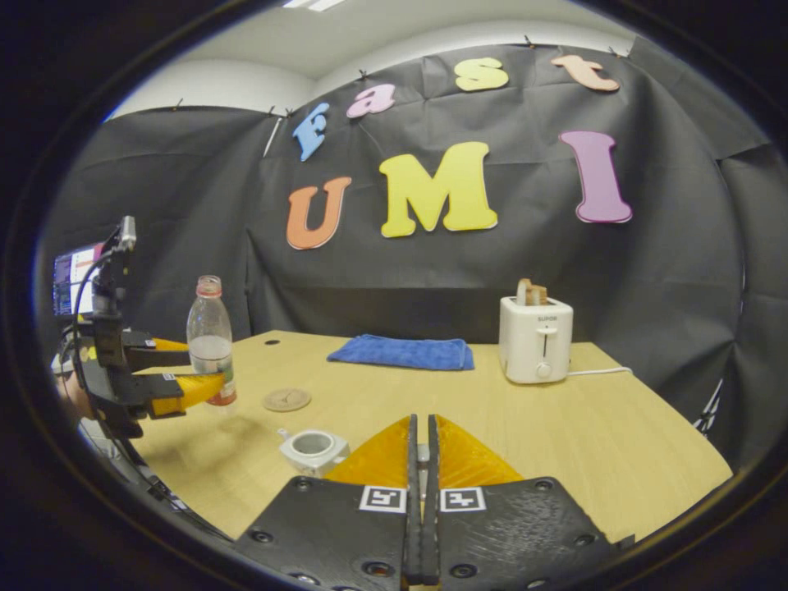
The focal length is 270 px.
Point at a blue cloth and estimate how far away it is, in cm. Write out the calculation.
Position in the image: (368, 350)
Endpoints: (339, 349), (472, 355)
Apparent span = sqrt((472 - 339)^2 + (355 - 349)^2) = 133 px
Actual span: about 35.4 cm
Depth = focal length * actual span / apparent span = 270 * 35.4 / 133 = 71.9 cm
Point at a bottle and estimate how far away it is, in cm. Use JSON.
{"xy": [208, 317], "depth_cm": 23.9}
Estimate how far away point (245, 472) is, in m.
0.221
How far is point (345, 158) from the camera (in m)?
0.872
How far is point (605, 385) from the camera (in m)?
0.428
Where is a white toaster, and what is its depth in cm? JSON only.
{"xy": [533, 325], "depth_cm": 44.9}
